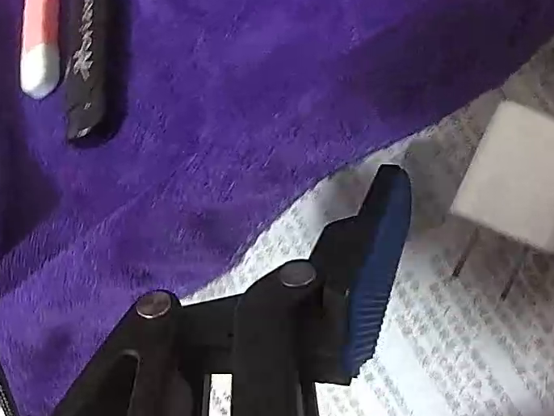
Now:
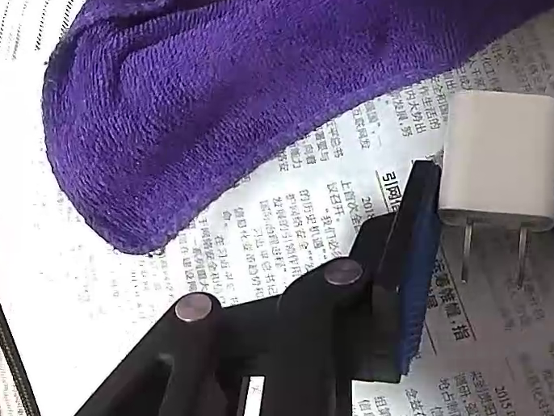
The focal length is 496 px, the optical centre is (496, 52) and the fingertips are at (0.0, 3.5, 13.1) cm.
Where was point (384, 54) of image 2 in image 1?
[154, 280]
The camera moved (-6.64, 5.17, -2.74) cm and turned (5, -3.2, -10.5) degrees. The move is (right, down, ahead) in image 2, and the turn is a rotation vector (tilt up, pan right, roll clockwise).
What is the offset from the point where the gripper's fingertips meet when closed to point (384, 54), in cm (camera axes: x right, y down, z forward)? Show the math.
In image 1: (154, 280)
Lens distortion: too large to triangulate
Depth ≈ 12.6 cm
Right of the camera = (x - centre x) · depth / focal length = (384 - 496) · 12.6 / 496 = -2.8 cm
Down from the camera = (y - centre y) · depth / focal length = (54 - 52) · 12.6 / 496 = 0.1 cm
Offset = (right, down, depth) - fingertips = (-2.8, 0.1, 12.6) - (0.0, 3.5, 13.1) = (-2.8, -3.4, -0.5) cm
If I closed now, would that point be between the fingertips? no
